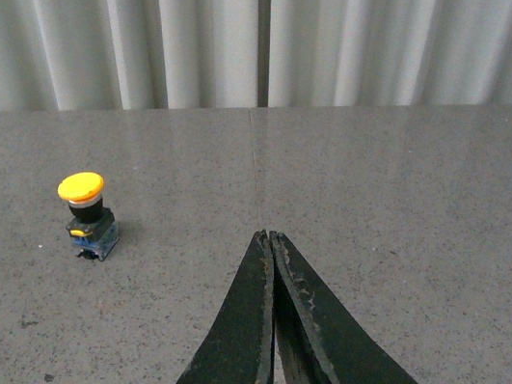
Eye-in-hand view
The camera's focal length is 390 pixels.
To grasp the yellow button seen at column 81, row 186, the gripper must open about 3.8 centimetres.
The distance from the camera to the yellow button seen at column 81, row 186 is 32.8 centimetres.
